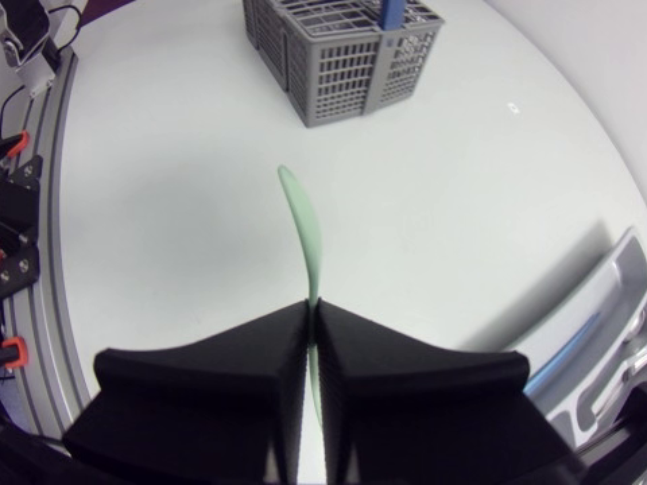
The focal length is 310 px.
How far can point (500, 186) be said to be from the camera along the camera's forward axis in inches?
12.03

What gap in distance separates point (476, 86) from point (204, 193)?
15.26 inches

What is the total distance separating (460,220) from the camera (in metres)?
0.29

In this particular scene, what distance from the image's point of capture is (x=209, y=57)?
342 mm

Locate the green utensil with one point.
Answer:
[303, 228]

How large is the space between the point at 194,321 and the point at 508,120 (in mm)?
448

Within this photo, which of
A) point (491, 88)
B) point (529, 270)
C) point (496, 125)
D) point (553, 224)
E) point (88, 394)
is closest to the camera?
point (88, 394)

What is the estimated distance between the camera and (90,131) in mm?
296

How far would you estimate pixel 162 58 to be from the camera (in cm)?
34.0

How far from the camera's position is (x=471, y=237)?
283 millimetres

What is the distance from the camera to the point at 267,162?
293 millimetres

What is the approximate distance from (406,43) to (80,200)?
38.3cm

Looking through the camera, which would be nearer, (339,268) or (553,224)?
(339,268)

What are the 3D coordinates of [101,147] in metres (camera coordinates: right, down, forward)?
(-0.270, -0.112, 0.288)

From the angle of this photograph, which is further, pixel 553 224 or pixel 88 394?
pixel 553 224

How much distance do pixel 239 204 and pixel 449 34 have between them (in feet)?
1.48

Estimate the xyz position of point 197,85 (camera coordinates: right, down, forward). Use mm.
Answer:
(-157, -195, 323)

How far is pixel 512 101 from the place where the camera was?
0.36 m

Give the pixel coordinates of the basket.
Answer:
(343, 61)
